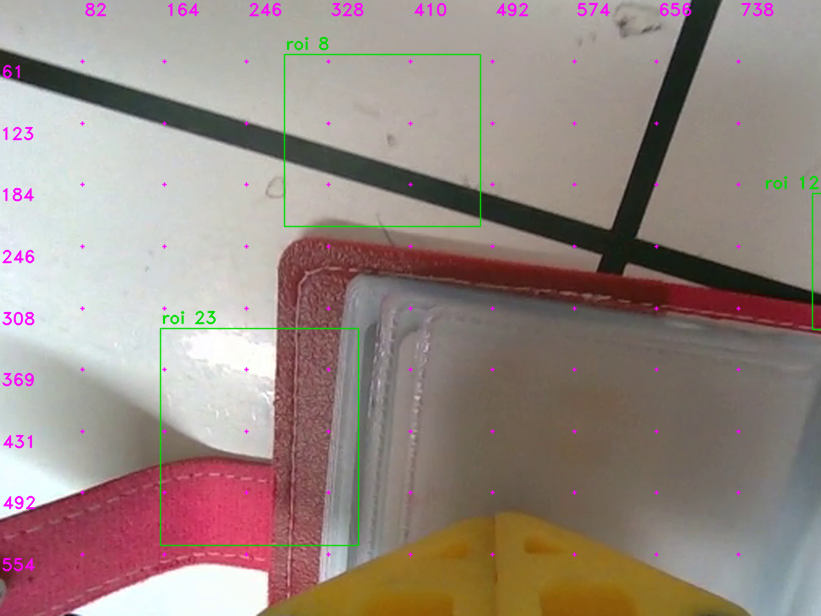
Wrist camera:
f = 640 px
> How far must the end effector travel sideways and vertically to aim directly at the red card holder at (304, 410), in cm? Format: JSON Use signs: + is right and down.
{"right_cm": -3.1, "down_cm": -1.2}
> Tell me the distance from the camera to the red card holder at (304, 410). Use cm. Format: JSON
{"answer_cm": 10.4}
